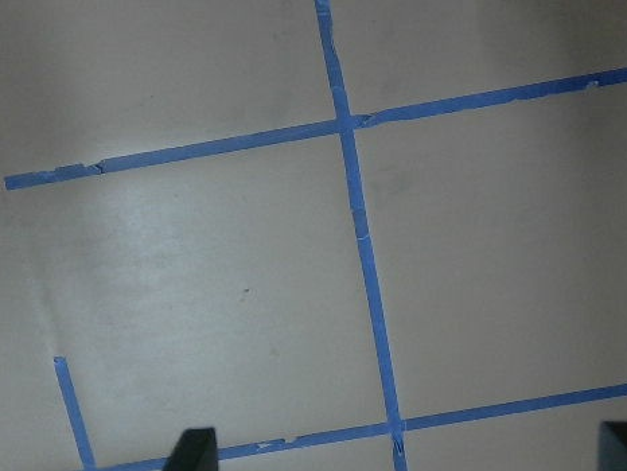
Q: Tell me the distance from the camera to pixel (350, 361). Answer in mm. Roughly is fine. Format: JSON
A: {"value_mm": 486}
Q: distance camera pixel (467, 323)
Answer in mm. Roughly is fine. Format: JSON
A: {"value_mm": 473}
Q: Determine the distance from pixel (389, 187) to pixel (467, 323). Answer in mm. Roughly is fine. Format: JSON
A: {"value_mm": 121}
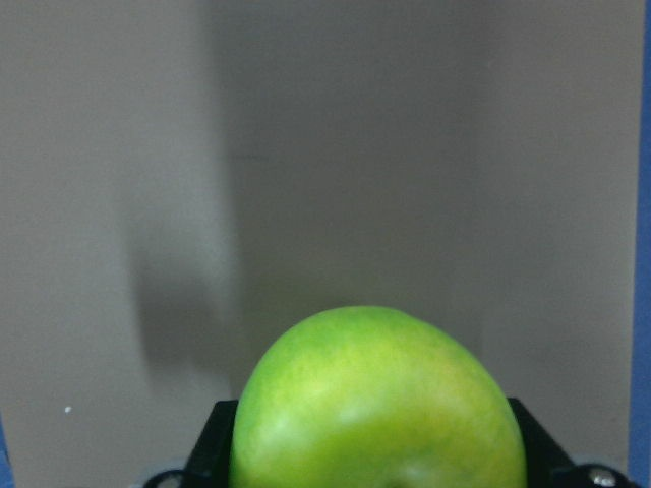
Q: Tell me the distance from the camera to pixel (96, 364). Answer in mm. Roughly is fine. Format: JSON
A: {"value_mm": 160}
Q: distance camera pixel (560, 310)
Answer in mm. Roughly is fine. Format: JSON
A: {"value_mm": 177}
Q: Determine the distance from pixel (6, 21) to pixel (560, 310). Answer in mm. Roughly is fine. Format: JSON
A: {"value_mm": 208}
